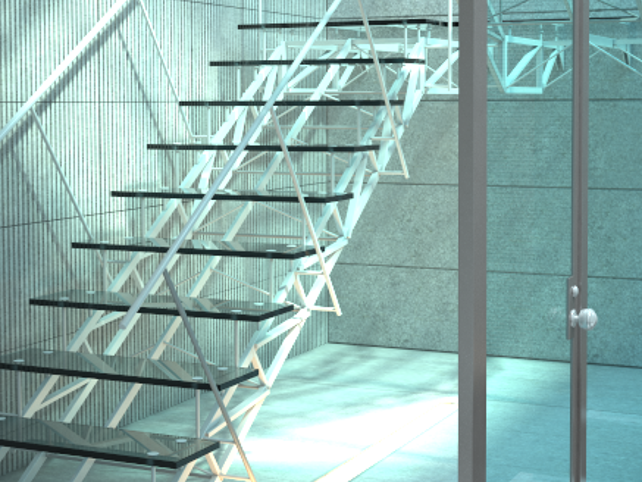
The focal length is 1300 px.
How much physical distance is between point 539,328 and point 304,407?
8.27 feet

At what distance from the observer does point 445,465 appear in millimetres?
4383

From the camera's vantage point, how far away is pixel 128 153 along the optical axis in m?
4.86

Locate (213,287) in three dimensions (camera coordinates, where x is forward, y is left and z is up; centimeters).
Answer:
(549, 45, -19)

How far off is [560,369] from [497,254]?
572mm

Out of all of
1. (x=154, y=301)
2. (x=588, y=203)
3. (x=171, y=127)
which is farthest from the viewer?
(x=171, y=127)

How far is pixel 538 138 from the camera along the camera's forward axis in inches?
107

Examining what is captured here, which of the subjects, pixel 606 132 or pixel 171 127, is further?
pixel 171 127

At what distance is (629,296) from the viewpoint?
3.60 m

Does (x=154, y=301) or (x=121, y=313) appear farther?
(x=121, y=313)

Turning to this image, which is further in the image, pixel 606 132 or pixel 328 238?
pixel 328 238

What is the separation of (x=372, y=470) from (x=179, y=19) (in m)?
1.97

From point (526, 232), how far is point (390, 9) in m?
3.75

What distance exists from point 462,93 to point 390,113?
93.2 inches

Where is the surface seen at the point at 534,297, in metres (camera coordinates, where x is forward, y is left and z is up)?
(2.73, -0.44, -0.12)

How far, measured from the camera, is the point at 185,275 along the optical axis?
5.28m

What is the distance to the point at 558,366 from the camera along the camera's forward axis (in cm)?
293

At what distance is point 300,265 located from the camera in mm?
4288

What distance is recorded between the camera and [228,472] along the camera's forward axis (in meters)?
4.31

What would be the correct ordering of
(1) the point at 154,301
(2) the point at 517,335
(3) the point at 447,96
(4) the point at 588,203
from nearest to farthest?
(2) the point at 517,335 < (4) the point at 588,203 < (1) the point at 154,301 < (3) the point at 447,96

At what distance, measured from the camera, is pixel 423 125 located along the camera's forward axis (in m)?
6.24

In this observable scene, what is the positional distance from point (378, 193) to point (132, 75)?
185cm

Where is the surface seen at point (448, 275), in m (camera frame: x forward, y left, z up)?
(6.26, -0.61, -0.16)
